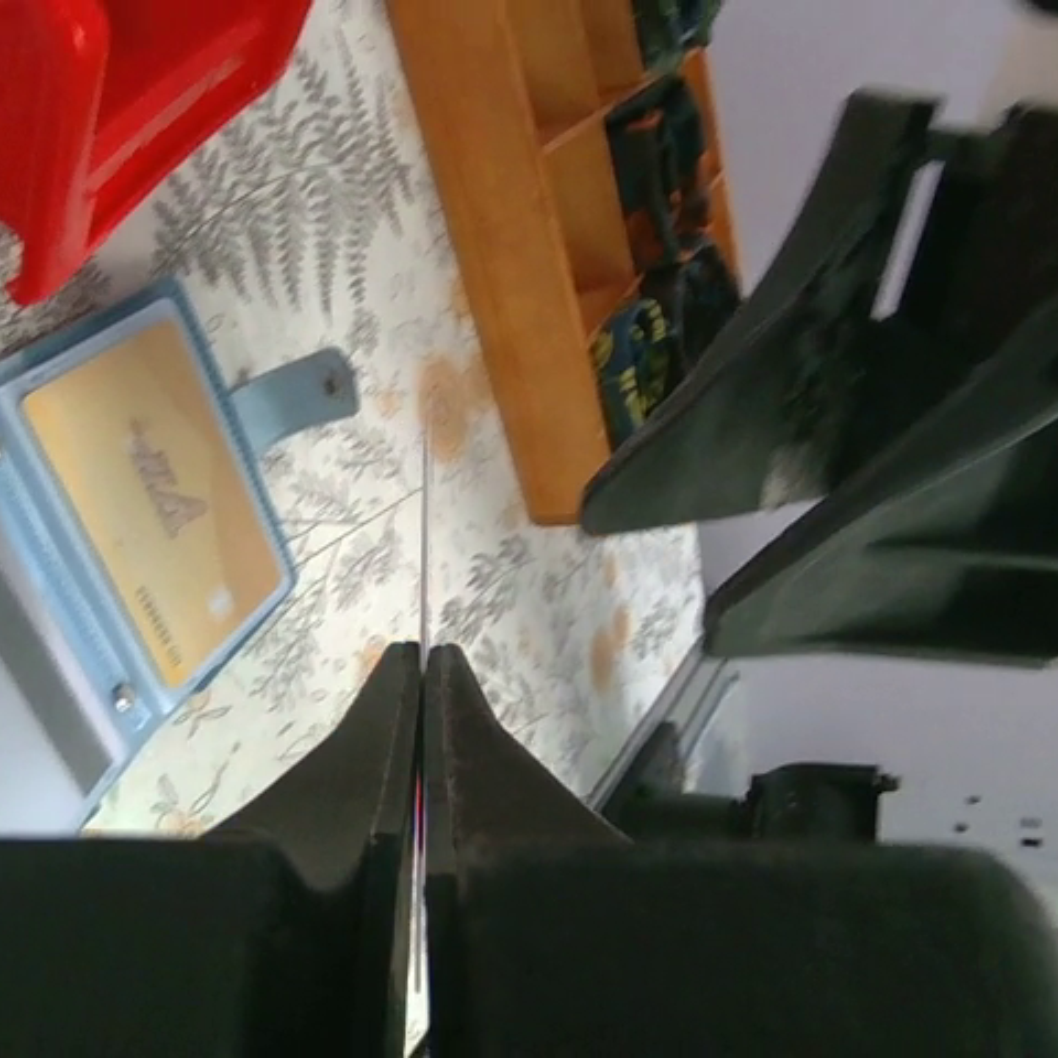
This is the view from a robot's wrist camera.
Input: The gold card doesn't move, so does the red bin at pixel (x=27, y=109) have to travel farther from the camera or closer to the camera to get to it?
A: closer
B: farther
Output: B
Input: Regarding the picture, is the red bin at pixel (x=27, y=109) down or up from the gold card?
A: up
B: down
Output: A
